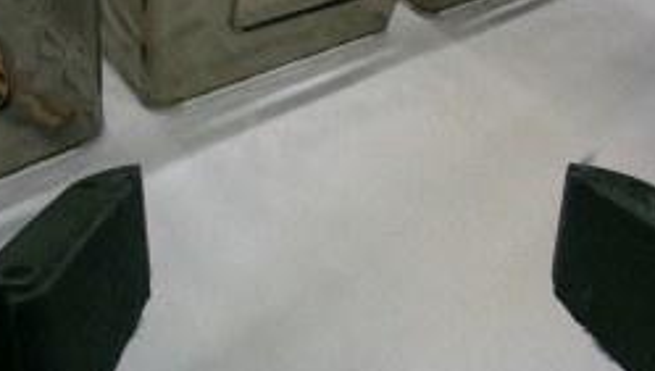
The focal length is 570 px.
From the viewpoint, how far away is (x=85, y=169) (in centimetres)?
20.8

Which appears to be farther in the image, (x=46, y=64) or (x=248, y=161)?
(x=248, y=161)

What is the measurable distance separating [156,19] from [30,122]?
2.21 inches

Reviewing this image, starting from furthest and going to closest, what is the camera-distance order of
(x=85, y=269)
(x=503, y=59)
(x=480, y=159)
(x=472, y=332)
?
1. (x=503, y=59)
2. (x=480, y=159)
3. (x=472, y=332)
4. (x=85, y=269)

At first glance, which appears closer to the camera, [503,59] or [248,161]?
[248,161]

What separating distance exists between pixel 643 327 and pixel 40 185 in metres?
0.188

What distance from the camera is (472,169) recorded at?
0.851ft

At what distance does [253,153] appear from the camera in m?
0.234

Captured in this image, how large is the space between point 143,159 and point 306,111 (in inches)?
3.04

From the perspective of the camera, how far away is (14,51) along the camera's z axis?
163 millimetres

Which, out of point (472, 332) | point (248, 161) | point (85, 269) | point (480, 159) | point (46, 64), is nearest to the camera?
point (85, 269)

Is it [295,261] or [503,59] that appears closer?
[295,261]

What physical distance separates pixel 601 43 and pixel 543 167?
5.70 inches

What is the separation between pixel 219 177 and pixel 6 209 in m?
0.075

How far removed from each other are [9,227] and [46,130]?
0.035 m

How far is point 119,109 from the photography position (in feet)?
0.760

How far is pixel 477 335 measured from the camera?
0.204 m

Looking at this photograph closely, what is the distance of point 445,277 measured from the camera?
21.7 centimetres

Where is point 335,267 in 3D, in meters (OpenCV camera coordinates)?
(0.003, 0.029, 0.208)

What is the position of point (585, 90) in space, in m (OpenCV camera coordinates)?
(0.146, -0.054, 0.326)

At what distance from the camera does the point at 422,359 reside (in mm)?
193

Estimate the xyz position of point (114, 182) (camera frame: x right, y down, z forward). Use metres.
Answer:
(-0.034, 0.000, 0.089)

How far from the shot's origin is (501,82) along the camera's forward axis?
0.310 m
